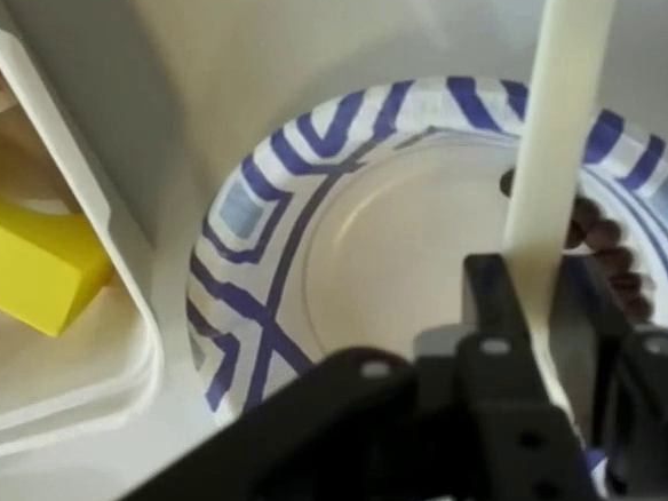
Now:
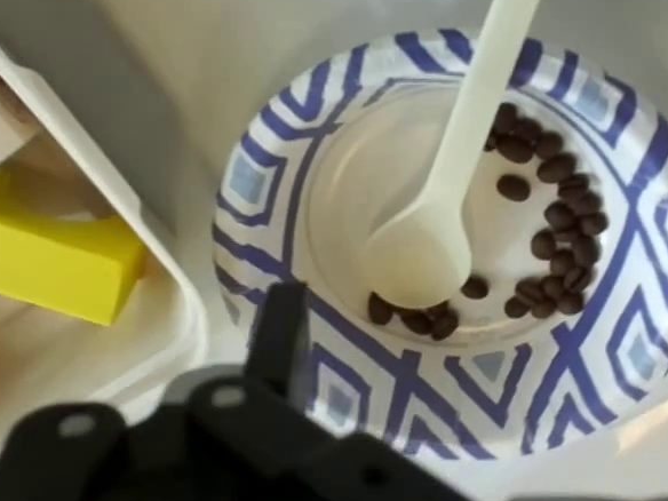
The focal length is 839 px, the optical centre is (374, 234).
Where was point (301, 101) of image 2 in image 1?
[321, 132]
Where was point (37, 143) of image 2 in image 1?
[12, 115]
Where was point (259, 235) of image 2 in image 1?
[243, 273]
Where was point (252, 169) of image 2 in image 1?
[249, 199]
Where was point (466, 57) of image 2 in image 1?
[524, 117]
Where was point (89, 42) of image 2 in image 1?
[97, 13]
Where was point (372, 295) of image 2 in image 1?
hidden
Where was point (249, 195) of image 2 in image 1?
[241, 227]
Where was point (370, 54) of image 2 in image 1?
[413, 93]
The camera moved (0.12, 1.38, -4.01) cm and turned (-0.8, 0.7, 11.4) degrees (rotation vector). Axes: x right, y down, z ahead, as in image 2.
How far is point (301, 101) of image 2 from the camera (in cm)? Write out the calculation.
In image 1: (321, 132)
Lens distortion: small
Corrected for the turn = (321, 132) rotated by (0.8, -0.7, -11.4) degrees = (290, 134)
Disparity in y = 134 - 101 = 33 px
Pixels from centre = 134 - 234 = -100 px
Depth = (focal length * move down - pixels from centre * move ahead) / disparity = (839 * 1.38 - (-100) * (-4.01)) / 33 = (1157.82 - 401) / 33 = 756.82 / 33 = 22.9 cm
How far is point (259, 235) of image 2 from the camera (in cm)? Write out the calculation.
In image 1: (243, 273)
Lens distortion: small
Corrected for the turn = (243, 273) rotated by (0.8, -0.7, -11.4) degrees = (242, 288)
Disparity in y = 288 - 235 = 53 px
Pixels from centre = 288 - 234 = 54 px
Depth = (focal length * move down - pixels from centre * move ahead) / disparity = (839 * 1.38 - 54 * (-4.01)) / 53 = (1157.82 - (-216.54)) / 53 = 1374.36 / 53 = 25.9 cm
